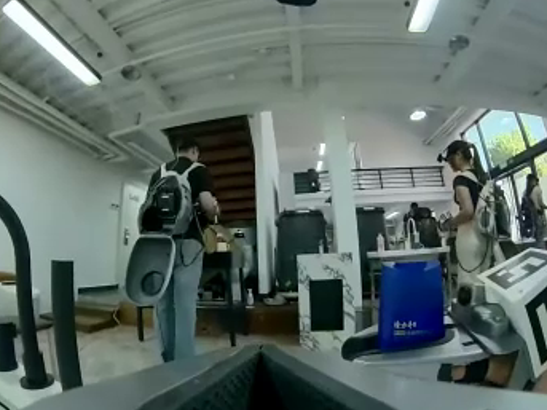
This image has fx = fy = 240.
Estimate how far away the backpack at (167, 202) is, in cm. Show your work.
Physical size ≈ 41.7 cm
Edges: (163, 234), (173, 169)
Size in the image = sqrt((173 - 163)^2 + (234 - 169)^2) = 66 px
Depth = focal length * physical size / size in the image = 240 * 41.7 / 66 = 151.6 cm
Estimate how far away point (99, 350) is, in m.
1.715
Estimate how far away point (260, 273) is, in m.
2.680
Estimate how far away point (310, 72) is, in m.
2.493
